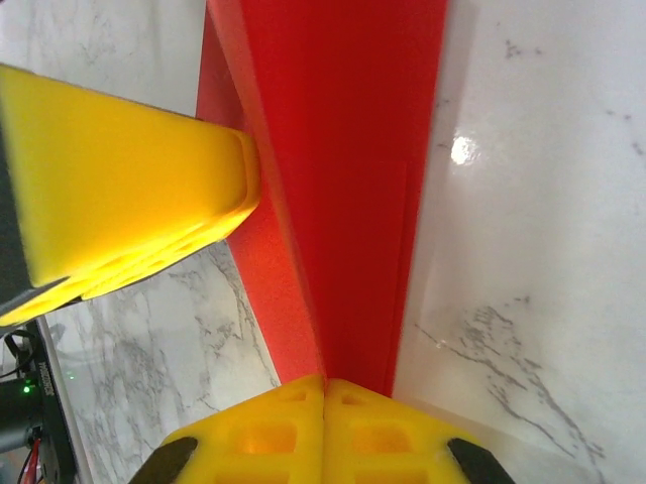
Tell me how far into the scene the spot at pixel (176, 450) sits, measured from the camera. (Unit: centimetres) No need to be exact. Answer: 6 cm
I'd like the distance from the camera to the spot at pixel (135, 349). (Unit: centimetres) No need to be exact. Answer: 20 cm
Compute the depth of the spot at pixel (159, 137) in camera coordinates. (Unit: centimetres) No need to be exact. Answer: 7 cm
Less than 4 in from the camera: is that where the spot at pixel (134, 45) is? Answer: No
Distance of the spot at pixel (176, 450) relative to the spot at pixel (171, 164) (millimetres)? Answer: 47 mm
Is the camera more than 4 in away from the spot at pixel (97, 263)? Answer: No
